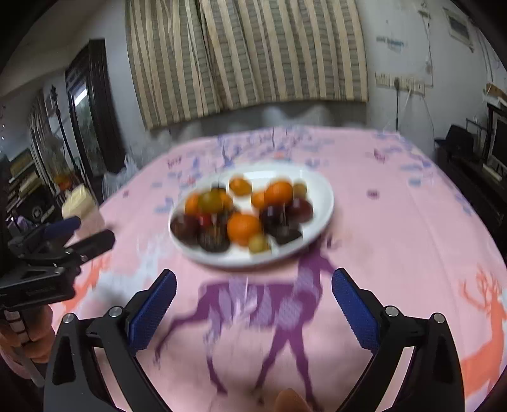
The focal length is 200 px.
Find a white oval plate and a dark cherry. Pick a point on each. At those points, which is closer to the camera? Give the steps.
White oval plate: pixel (259, 175), depth ≈ 38.5 cm
Dark cherry: pixel (183, 225), depth ≈ 23.5 cm
Compare the depths: 23.5 < 38.5
Closer: dark cherry
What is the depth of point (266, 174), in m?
0.381
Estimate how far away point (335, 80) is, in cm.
69.3
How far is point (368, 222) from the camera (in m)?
0.249
